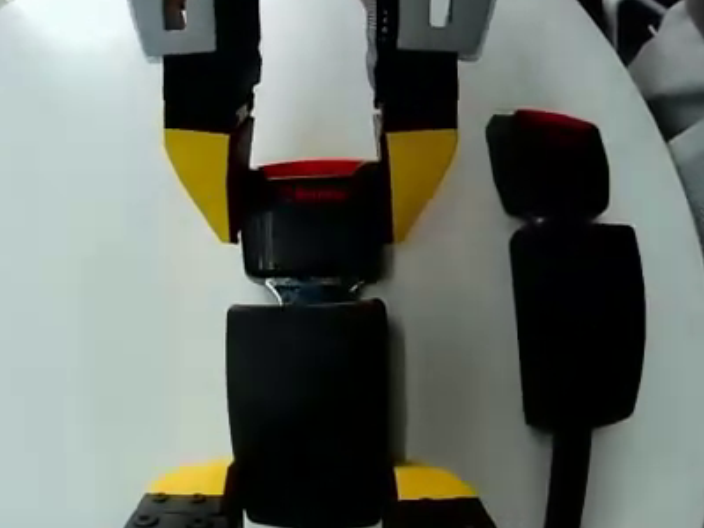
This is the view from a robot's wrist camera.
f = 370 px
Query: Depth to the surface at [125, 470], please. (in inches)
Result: 4.6 in.
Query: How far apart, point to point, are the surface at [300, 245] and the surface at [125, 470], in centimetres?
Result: 12.1 cm.
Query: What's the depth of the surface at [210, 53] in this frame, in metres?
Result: 0.081 m.
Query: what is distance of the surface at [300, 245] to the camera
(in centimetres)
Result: 12.1 cm.
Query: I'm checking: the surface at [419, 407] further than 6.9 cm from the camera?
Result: Yes.
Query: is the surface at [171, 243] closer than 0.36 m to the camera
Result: Yes.
